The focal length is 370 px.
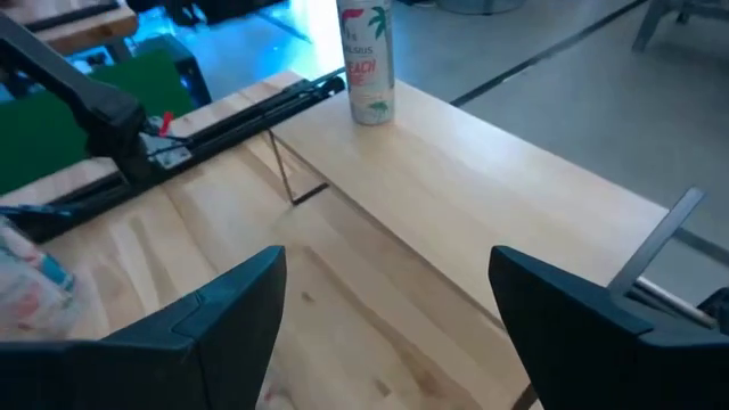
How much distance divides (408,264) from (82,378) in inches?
18.47

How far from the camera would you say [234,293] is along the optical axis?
75 mm

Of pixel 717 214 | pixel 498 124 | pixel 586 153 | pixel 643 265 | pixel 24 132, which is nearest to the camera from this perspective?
pixel 643 265

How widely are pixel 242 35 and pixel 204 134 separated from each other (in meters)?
2.83

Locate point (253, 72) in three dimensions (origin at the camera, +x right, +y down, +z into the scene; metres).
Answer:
(-0.773, -0.934, 2.627)

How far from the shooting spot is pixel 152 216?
1.988ft

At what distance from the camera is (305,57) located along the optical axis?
2.71 metres

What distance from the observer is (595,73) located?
2336mm

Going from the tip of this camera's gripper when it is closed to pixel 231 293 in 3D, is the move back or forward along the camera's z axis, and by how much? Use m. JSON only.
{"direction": "back", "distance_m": 0.035}

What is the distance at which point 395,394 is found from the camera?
1.265ft

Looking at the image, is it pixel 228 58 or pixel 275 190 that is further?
pixel 228 58

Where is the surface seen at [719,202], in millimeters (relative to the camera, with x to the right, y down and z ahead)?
(1505, -7, 1551)

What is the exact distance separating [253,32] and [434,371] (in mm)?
3384

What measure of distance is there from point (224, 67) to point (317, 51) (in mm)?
693

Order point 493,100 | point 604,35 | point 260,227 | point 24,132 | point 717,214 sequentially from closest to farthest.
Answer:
1. point 260,227
2. point 24,132
3. point 717,214
4. point 493,100
5. point 604,35

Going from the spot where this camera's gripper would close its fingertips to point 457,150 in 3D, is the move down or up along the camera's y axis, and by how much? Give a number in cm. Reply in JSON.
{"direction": "up", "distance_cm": 7.8}

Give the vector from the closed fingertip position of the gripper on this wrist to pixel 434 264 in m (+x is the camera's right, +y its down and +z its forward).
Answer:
(0.051, 0.033, 0.208)

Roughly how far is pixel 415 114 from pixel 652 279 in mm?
1378

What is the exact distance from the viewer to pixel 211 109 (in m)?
0.81

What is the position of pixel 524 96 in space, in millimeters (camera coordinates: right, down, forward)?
(979, -651, 2233)

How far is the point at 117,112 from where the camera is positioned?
22.04 inches

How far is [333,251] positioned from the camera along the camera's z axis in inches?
20.51

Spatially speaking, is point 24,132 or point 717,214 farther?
point 717,214

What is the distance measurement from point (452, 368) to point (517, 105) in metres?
2.10

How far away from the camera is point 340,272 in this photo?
1.626 feet

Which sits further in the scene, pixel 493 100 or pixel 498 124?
pixel 493 100

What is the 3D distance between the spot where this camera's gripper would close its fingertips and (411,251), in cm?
22.9
